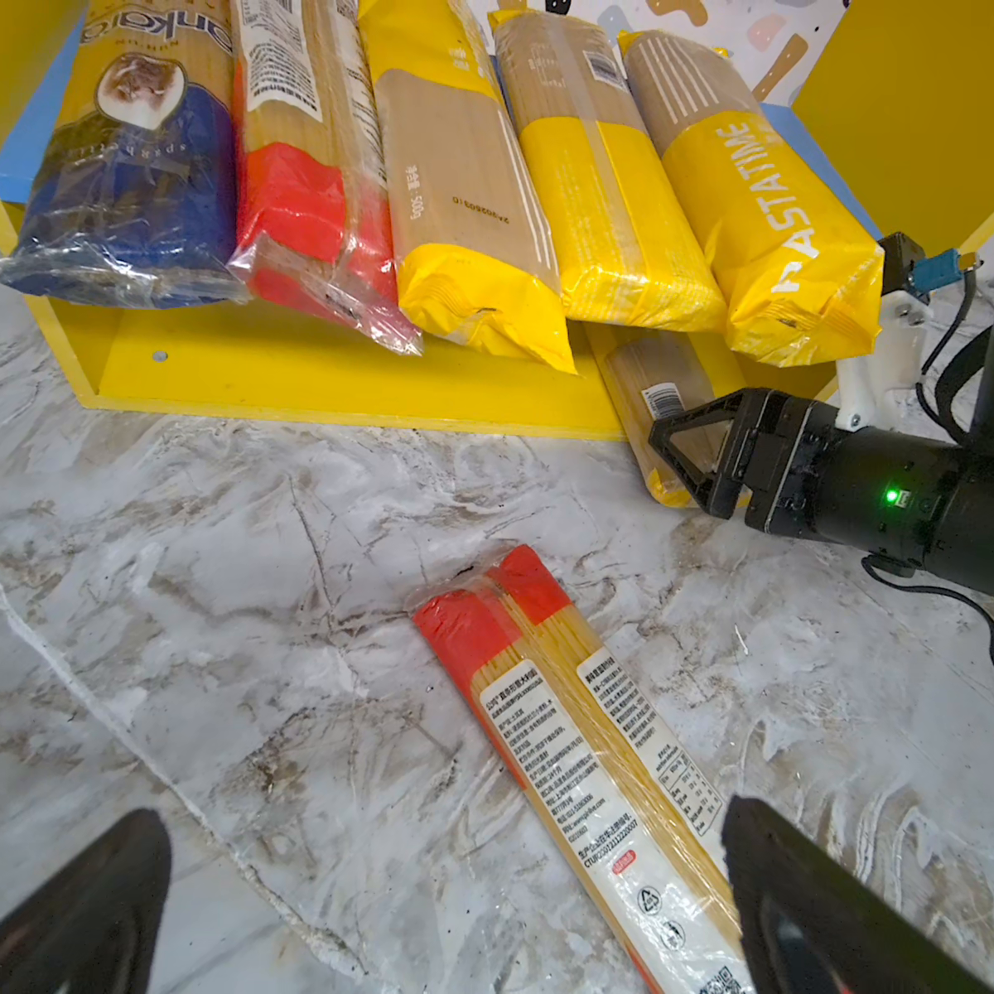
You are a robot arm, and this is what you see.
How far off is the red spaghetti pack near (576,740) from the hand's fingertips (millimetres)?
202

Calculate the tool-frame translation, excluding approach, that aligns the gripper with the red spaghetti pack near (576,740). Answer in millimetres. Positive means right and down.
[67, 128]

